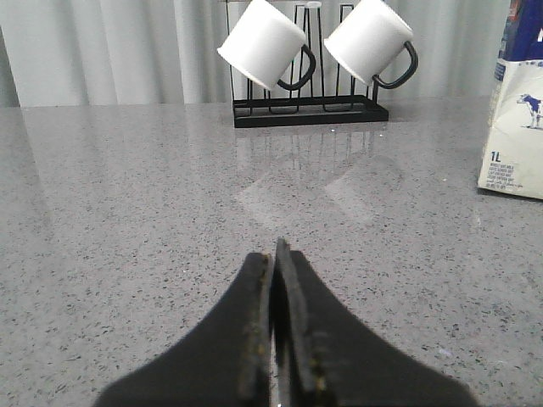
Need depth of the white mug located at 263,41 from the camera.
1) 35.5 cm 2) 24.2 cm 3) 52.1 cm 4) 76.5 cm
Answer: 3) 52.1 cm
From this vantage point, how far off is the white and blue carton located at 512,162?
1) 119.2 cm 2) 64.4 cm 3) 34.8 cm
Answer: 3) 34.8 cm
